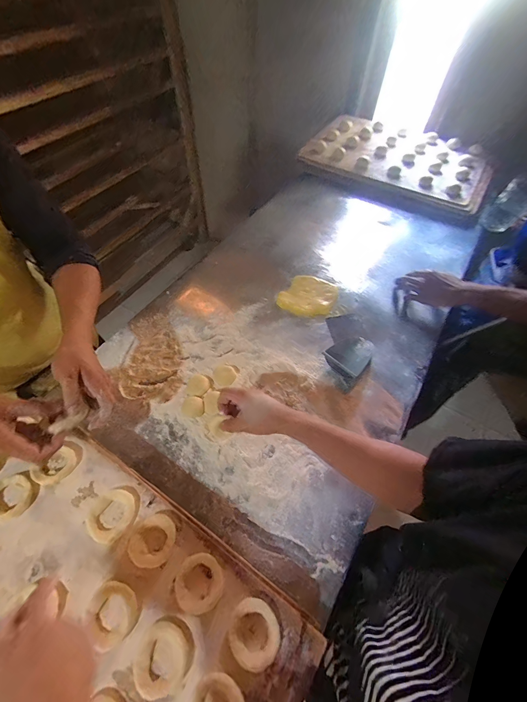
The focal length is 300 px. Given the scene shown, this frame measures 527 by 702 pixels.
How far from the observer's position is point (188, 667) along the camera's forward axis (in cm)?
35.9

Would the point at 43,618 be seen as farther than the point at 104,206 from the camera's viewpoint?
No

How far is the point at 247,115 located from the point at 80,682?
1.809m

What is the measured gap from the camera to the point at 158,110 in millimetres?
1604

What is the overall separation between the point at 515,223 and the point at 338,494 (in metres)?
1.025

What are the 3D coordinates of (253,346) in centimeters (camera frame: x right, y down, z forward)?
(-2.2, -1.1, 68.4)

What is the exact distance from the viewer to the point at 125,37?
53.80 inches

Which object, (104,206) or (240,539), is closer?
(240,539)

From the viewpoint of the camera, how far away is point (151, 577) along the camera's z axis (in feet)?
1.322

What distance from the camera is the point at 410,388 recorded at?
0.631 meters

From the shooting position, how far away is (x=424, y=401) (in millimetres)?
1063

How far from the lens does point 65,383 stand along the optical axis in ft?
1.460

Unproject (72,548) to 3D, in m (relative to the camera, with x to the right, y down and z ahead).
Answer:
(-0.271, 0.280, 0.421)

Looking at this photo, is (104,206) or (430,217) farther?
(104,206)

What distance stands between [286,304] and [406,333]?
29.6cm

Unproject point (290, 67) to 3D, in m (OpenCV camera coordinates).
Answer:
(0.098, -1.051, 1.104)

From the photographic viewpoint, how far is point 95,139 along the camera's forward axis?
68.33 inches

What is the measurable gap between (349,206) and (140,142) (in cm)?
141.9

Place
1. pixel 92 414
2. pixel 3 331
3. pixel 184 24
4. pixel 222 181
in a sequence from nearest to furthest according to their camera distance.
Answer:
pixel 92 414 < pixel 3 331 < pixel 184 24 < pixel 222 181

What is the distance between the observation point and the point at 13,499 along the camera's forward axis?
0.449m

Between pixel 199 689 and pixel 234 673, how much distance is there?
0.138 ft

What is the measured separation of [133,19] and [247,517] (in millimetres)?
1991

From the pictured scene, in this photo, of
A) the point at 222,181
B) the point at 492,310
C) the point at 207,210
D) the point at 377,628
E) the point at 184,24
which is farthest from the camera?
the point at 207,210
